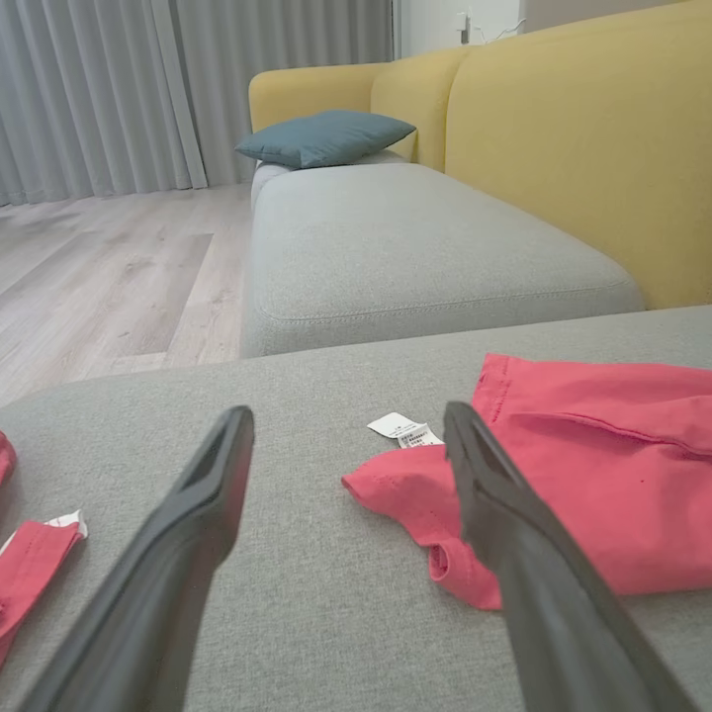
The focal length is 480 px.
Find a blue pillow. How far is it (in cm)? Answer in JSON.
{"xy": [334, 136], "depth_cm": 159.1}
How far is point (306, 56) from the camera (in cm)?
322.5
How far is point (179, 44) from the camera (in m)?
3.095
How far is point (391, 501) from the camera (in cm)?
24.6
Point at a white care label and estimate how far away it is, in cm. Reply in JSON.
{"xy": [392, 426], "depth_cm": 32.6}
